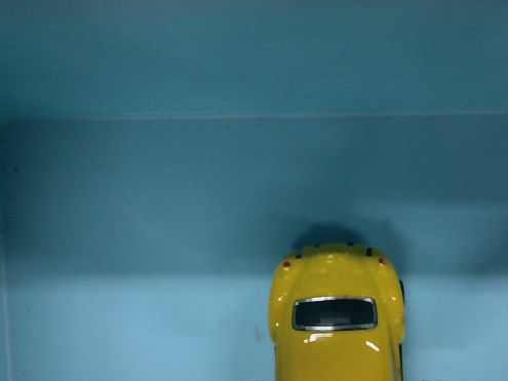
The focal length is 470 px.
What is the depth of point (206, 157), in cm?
17.8
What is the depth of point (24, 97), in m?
0.151
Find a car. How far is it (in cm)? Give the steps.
Pixel: (337, 295)
Endpoints: (275, 366), (401, 363)
Span in pixels = sqrt((401 - 275)^2 + (366 - 363)^2) = 126 px
Real span ≈ 4.1 cm
Depth = focal length * real span / span in pixels = 470 * 4.1 / 126 = 15.3 cm
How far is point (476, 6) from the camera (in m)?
0.088
